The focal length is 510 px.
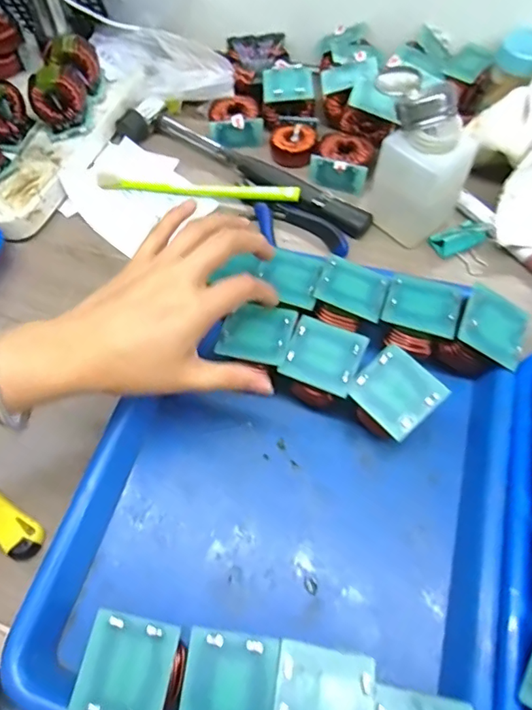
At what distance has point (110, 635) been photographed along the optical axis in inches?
9.85

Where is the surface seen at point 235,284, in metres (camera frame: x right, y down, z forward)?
(-0.018, -0.042, 0.302)

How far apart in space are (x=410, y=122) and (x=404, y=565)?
0.301 meters

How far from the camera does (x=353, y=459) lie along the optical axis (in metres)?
0.344

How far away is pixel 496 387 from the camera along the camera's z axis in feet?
1.132

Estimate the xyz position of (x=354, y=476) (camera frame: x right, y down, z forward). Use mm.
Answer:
(58, 80, 338)

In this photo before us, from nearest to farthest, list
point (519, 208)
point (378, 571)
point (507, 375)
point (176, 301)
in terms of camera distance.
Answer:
point (176, 301) → point (378, 571) → point (507, 375) → point (519, 208)

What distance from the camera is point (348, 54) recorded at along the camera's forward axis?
1.591ft

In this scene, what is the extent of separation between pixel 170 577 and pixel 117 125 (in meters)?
0.426

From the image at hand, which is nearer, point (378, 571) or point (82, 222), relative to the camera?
point (378, 571)

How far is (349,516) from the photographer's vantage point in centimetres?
32.6

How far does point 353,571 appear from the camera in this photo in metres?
0.310

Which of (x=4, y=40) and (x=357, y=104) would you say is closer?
(x=357, y=104)

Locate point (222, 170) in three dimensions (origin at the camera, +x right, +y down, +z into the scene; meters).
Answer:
(-0.044, -0.184, 0.508)

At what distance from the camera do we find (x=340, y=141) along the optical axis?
18.71 inches

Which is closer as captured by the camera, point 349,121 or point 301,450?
point 301,450

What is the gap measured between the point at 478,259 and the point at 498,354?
0.123 metres

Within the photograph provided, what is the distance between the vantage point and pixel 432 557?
0.314 metres

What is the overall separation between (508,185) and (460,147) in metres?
0.072

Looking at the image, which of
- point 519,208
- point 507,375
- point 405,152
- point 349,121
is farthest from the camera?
point 349,121

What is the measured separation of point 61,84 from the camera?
0.438 metres

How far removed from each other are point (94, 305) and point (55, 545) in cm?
14.4

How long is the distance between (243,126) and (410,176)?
0.177 m
